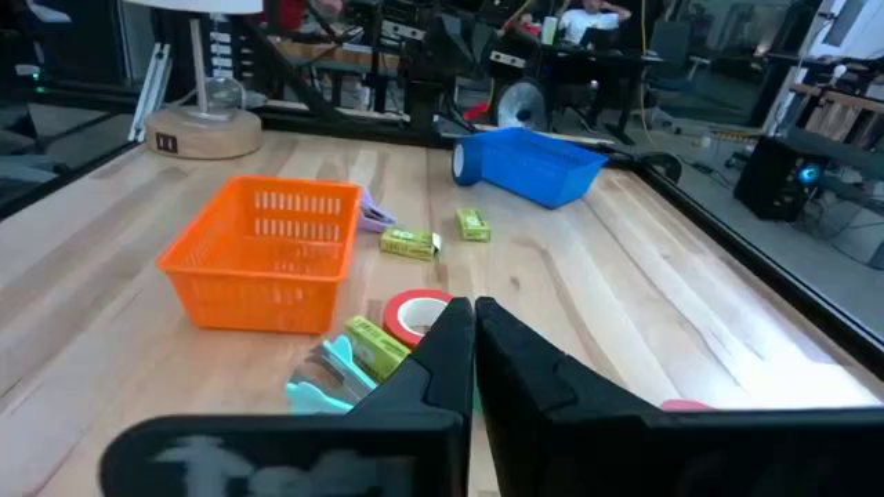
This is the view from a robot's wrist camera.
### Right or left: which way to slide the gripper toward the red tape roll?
Left, I think.

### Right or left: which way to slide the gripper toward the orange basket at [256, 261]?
Left, I think.

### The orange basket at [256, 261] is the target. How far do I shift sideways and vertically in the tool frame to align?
The gripper should go 170 mm to the left and 92 mm down.

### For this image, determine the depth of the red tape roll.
Roughly 324 mm.

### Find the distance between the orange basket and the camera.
386 mm from the camera.

